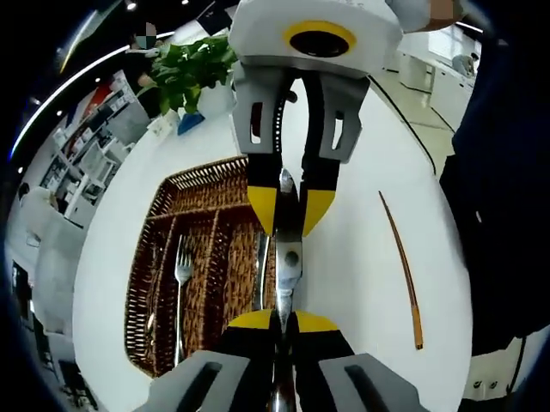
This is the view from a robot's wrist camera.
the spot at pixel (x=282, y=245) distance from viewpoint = 5.1 inches.
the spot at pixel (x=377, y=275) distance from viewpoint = 7.6 inches.
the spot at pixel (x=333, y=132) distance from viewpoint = 4.1 inches.
